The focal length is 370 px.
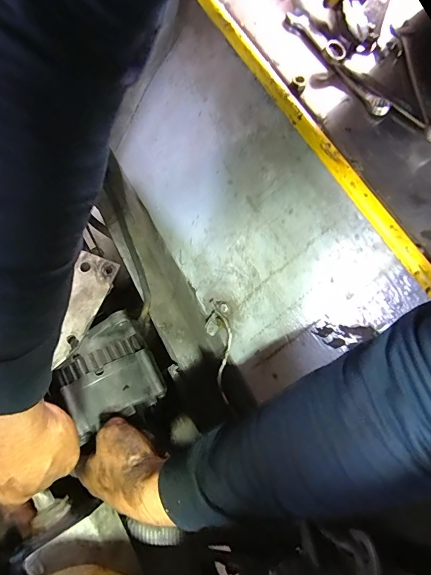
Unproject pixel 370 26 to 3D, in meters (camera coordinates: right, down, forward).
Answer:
(0.157, -0.265, 0.370)

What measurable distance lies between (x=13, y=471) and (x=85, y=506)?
0.127 m

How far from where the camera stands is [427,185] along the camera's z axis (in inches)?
12.52

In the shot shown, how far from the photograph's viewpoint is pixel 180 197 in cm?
45.0

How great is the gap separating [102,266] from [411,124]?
332 mm

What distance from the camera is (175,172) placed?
1.483 ft

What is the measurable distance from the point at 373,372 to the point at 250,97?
0.298 metres

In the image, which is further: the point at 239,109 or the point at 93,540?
the point at 239,109

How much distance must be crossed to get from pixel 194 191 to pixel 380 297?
0.782 ft

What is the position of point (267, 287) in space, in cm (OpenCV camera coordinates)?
(5.6, 0.0, 39.1)

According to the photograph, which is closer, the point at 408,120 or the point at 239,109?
the point at 408,120

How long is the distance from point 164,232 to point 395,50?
318 millimetres

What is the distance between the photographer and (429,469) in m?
0.205

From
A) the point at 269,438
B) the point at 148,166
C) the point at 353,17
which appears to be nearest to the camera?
the point at 269,438

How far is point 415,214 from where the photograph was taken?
30.3 cm

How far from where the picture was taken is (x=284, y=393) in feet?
0.949

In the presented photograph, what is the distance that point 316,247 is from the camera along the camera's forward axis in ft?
1.169

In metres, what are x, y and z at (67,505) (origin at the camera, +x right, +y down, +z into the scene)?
(-0.145, 0.214, 0.359)

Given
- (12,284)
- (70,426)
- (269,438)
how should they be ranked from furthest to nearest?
(70,426) → (269,438) → (12,284)

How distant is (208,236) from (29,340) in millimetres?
245

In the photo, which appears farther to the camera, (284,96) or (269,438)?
(284,96)

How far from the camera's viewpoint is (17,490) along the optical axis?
27.8 centimetres

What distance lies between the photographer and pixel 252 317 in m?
0.403
